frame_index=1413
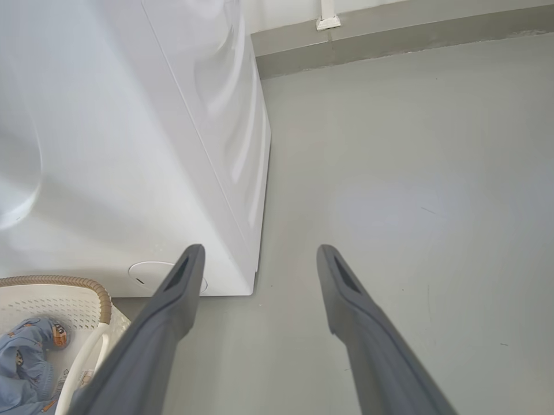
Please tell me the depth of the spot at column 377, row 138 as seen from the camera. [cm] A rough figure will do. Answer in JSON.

{"estimate_cm": 60}

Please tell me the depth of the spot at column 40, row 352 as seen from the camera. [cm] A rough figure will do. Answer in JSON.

{"estimate_cm": 37}

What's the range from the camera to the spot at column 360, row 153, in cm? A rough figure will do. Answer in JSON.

{"estimate_cm": 59}

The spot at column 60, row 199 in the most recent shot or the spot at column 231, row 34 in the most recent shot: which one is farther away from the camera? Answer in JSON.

{"estimate": "spot at column 231, row 34 in the most recent shot"}

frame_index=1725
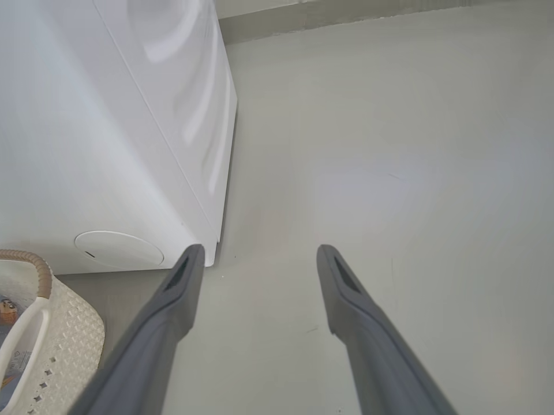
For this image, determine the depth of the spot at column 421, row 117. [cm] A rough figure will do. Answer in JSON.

{"estimate_cm": 53}

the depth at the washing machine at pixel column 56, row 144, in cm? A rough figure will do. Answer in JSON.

{"estimate_cm": 20}

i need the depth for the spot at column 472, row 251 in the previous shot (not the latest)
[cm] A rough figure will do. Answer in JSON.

{"estimate_cm": 42}

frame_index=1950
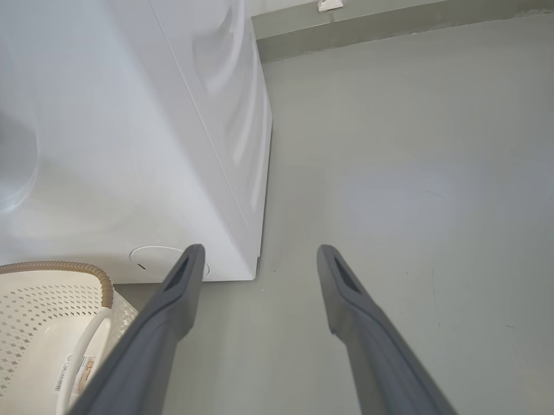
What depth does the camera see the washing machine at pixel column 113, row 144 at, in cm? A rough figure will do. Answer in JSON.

{"estimate_cm": 21}

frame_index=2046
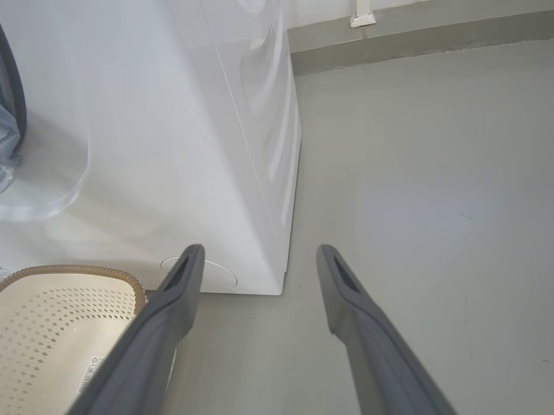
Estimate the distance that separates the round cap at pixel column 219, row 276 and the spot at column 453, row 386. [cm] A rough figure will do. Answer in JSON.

{"estimate_cm": 30}

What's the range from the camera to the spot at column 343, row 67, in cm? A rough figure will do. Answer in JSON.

{"estimate_cm": 83}

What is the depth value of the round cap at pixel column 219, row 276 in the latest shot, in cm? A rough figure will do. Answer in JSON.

{"estimate_cm": 37}

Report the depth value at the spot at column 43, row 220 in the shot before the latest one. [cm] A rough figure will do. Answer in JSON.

{"estimate_cm": 30}

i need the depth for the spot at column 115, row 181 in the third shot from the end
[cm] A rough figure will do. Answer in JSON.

{"estimate_cm": 23}

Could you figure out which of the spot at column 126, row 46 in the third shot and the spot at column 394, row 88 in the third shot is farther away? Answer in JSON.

{"estimate": "spot at column 394, row 88 in the third shot"}

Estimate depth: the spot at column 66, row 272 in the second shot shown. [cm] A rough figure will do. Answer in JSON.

{"estimate_cm": 40}

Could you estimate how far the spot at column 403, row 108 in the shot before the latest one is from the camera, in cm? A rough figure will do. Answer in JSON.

{"estimate_cm": 60}

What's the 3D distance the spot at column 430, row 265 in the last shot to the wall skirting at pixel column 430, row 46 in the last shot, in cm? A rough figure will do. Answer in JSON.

{"estimate_cm": 65}

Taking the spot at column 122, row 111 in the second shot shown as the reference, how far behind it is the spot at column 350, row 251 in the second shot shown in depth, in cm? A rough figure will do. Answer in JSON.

{"estimate_cm": 20}

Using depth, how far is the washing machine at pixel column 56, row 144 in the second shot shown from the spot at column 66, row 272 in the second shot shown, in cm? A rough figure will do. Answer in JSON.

{"estimate_cm": 28}

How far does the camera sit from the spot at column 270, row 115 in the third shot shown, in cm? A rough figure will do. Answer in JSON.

{"estimate_cm": 63}

